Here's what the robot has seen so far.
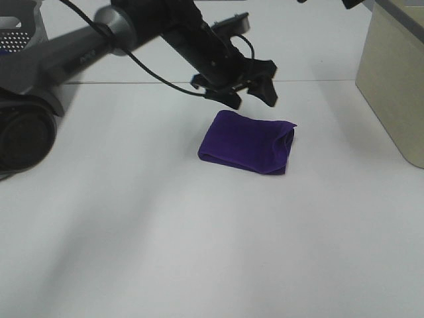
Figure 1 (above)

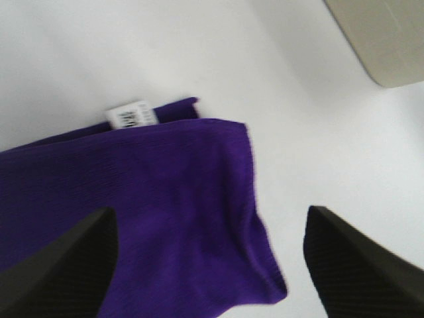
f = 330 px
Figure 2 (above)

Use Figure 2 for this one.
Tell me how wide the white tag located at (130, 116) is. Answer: About 1.5cm.
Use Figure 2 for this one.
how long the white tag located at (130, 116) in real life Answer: My estimate is 3.0cm.
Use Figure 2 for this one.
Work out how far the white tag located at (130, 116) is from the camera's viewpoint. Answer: That's 20.6cm.
